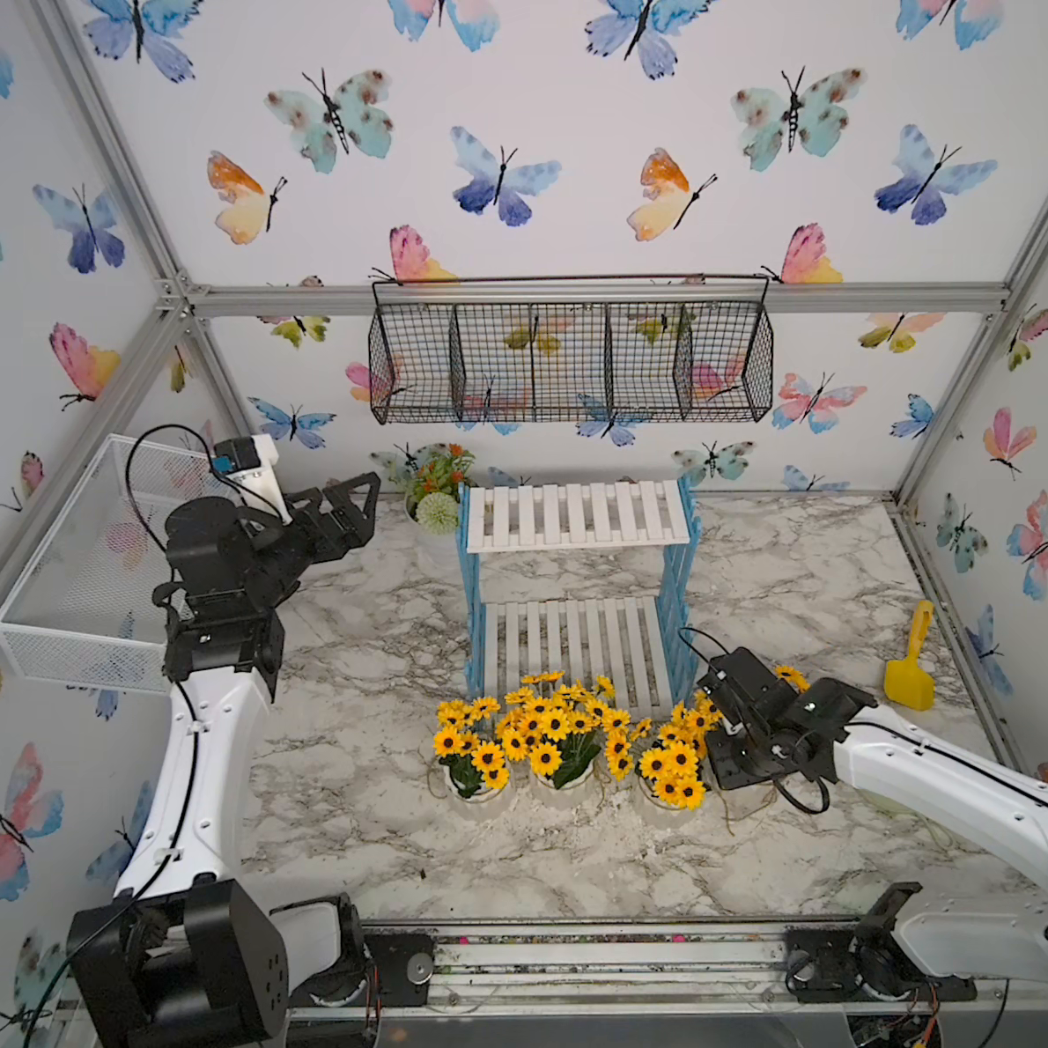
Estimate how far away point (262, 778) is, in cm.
90.3
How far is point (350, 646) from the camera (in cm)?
103.3
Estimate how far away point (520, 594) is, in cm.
109.5
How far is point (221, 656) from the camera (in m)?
0.54
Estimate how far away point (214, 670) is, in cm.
52.9
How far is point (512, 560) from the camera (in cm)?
114.5
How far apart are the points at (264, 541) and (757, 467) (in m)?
0.90
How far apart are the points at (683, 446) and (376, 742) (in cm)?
72.0
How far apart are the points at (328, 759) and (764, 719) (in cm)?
60.1
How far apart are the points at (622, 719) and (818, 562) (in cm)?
54.2
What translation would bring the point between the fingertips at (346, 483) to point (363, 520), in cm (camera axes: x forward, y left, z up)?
-5.5, -3.5, -4.5
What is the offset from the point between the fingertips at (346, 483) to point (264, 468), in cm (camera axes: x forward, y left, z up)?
-10.0, 4.8, 0.3
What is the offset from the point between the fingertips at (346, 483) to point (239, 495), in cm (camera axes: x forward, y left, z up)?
-11.4, 6.6, -2.4
